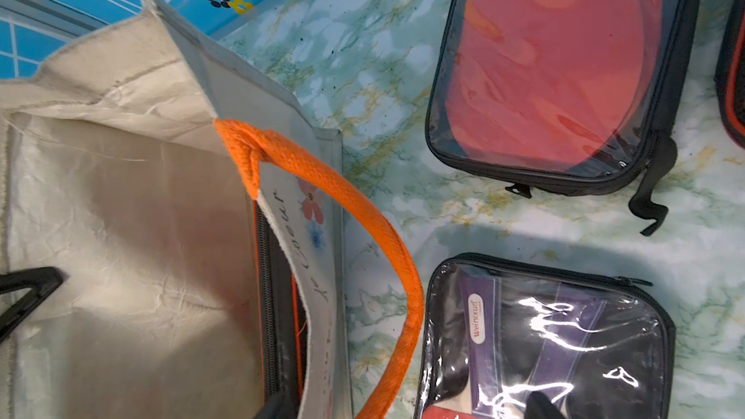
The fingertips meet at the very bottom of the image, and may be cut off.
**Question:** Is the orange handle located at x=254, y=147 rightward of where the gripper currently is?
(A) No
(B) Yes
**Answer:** (A) No

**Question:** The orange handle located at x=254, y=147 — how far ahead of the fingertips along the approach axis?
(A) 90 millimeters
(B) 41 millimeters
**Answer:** (A) 90 millimeters

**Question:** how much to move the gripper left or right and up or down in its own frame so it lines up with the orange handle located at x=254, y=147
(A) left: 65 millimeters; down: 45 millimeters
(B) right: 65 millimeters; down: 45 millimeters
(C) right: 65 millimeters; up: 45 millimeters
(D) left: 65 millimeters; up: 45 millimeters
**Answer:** (D) left: 65 millimeters; up: 45 millimeters

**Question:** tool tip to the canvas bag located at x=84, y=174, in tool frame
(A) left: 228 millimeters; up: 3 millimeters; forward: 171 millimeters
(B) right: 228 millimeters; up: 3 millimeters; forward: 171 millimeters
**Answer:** (A) left: 228 millimeters; up: 3 millimeters; forward: 171 millimeters

